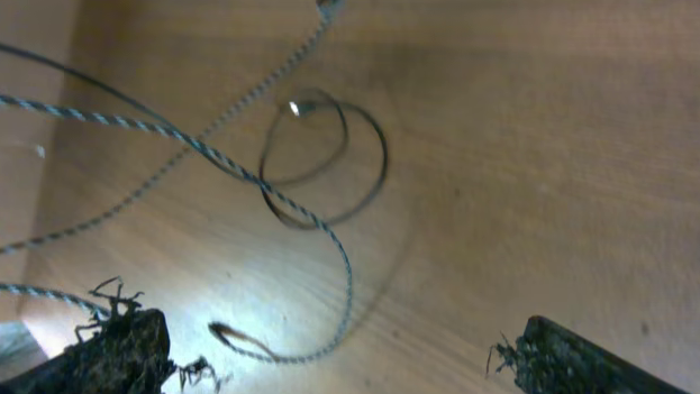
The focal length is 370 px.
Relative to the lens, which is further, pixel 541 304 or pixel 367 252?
pixel 367 252

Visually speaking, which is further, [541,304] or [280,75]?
[280,75]

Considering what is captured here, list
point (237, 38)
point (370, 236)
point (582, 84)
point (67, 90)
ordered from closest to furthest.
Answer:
point (582, 84) < point (370, 236) < point (237, 38) < point (67, 90)

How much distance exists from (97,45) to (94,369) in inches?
31.63

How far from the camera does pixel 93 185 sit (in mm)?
645

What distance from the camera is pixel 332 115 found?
37.7cm

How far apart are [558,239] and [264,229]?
29.4 cm

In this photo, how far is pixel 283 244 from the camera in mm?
401

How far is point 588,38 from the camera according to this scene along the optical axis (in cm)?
26.1

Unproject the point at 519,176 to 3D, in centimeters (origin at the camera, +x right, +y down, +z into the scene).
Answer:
(13.0, -1.5, 28.0)

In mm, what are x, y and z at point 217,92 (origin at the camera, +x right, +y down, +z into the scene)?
(-174, -137, 476)

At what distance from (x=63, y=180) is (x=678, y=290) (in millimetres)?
920

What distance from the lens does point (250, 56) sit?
0.447 meters

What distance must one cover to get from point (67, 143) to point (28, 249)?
11.25 inches

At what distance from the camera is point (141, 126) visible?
0.551 m

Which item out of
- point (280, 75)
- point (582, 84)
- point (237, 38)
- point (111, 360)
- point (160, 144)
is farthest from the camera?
point (160, 144)

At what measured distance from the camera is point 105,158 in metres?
0.630

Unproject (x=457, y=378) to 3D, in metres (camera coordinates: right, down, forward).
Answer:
(0.088, 0.148, 0.295)

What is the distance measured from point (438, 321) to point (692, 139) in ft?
0.701

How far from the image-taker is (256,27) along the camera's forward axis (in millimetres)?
444

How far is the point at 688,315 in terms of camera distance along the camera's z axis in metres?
0.224

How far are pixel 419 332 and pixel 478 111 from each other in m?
0.193

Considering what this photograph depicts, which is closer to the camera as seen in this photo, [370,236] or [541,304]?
[541,304]
